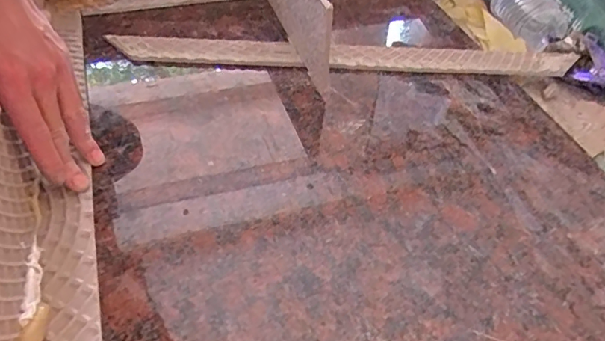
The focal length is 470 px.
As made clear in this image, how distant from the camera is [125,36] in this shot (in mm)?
598

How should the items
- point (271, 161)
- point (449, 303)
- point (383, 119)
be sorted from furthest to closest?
point (383, 119)
point (271, 161)
point (449, 303)

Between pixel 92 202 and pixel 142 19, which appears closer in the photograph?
pixel 92 202

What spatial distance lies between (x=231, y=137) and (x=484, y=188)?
0.25m

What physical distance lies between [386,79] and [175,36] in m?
0.28

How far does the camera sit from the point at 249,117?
50.6 centimetres

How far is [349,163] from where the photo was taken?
0.46 meters

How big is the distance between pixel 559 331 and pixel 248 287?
0.773ft

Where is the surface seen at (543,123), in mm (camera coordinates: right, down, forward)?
(268, -52, 523)

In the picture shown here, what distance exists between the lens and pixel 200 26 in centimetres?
63.3

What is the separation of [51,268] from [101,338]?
0.237ft

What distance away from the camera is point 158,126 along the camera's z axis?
49.0cm

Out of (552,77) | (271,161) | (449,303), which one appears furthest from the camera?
(552,77)

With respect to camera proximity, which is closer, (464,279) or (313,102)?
(464,279)

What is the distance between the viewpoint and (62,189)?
16.01 inches

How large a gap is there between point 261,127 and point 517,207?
0.863 ft

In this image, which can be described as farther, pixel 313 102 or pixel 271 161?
pixel 313 102

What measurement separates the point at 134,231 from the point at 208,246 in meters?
0.07

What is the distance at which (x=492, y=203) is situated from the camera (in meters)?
0.44

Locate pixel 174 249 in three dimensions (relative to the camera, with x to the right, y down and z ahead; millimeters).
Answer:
(-104, 64, 383)

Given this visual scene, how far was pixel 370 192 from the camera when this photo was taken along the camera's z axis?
43.8 centimetres

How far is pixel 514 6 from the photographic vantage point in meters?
0.69

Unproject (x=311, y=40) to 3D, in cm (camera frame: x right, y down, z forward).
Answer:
(1.0, -14.6, 53.1)
